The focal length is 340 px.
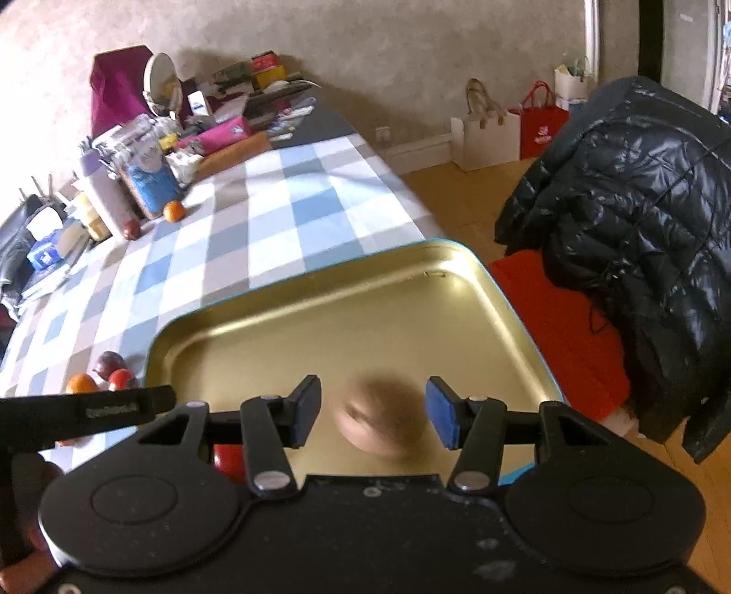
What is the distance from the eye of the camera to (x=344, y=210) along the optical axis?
41.6cm

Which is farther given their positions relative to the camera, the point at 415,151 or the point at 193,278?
the point at 415,151

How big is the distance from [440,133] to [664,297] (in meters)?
1.638

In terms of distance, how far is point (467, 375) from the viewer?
0.799ft

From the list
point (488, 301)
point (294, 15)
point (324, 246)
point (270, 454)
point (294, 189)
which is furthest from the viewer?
point (294, 15)

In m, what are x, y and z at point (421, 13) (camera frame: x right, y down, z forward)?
(0.232, -1.427, 1.239)

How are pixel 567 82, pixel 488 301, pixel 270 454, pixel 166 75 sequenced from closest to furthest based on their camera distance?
pixel 270 454 → pixel 488 301 → pixel 166 75 → pixel 567 82

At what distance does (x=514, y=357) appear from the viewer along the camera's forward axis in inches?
9.43

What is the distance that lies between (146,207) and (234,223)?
0.788 ft

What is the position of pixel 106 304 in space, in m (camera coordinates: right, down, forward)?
(-0.407, 0.006, 0.399)

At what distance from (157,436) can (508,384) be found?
224mm

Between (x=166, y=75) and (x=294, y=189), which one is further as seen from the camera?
(x=166, y=75)

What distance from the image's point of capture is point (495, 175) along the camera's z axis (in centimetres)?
173.6

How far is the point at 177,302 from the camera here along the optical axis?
363mm

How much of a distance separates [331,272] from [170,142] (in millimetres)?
619

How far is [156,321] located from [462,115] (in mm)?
1888

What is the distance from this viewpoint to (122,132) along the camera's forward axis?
417 millimetres

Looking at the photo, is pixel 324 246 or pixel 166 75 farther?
pixel 166 75

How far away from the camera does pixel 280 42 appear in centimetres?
120.1

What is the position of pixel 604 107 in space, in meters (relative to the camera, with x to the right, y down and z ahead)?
(0.452, -0.381, 0.478)

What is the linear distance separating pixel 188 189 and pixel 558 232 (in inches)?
28.98

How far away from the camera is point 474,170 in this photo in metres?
1.792

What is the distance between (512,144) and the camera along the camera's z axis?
1.749 metres
